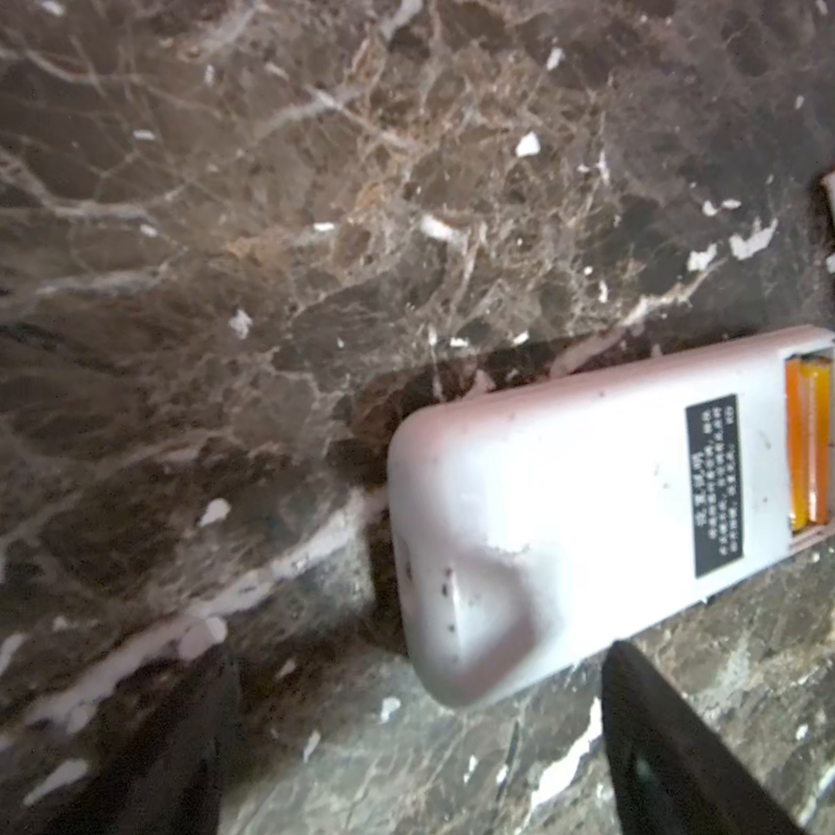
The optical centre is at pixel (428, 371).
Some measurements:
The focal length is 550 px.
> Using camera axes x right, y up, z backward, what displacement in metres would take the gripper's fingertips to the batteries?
[0.104, 0.029, -0.048]
